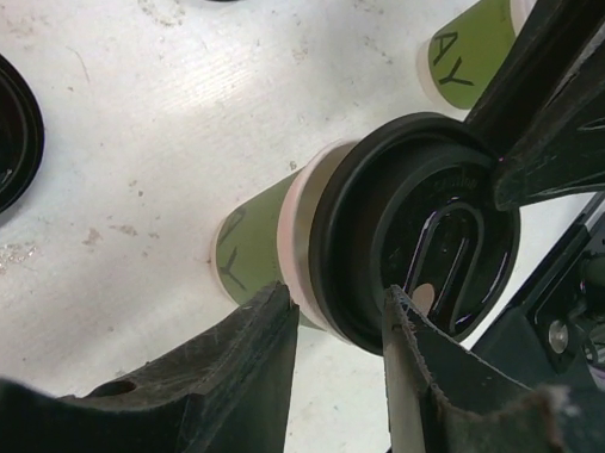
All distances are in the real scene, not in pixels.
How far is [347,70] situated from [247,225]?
166 mm

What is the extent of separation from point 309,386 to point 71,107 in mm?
201

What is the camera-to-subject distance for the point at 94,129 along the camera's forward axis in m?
0.267

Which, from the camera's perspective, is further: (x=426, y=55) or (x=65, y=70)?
(x=426, y=55)

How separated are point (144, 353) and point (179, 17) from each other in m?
0.184

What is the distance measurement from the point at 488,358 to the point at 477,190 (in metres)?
0.273

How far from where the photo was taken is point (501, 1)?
12.57 inches

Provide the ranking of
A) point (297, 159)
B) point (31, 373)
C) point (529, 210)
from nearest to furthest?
point (31, 373) → point (297, 159) → point (529, 210)

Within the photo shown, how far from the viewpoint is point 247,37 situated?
12.59 inches

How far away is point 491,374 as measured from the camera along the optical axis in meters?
0.079

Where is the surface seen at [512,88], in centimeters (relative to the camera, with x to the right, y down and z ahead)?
(7.6, -5.0, 18.1)

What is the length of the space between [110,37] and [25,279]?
0.128 meters

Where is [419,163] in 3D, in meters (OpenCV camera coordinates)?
(0.037, -0.019, 0.157)

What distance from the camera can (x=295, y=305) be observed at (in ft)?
0.473

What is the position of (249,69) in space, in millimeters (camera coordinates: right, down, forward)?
(-31, -95, 318)

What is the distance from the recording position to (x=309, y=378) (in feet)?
1.033

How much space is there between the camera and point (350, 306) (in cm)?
16.1

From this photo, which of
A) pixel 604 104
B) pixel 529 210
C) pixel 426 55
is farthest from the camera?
pixel 529 210

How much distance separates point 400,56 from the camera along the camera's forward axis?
1.271 feet

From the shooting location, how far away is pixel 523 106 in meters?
0.181

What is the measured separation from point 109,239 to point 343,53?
7.87 inches

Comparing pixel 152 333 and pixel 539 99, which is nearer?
pixel 539 99

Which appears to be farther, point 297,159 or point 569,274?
point 569,274
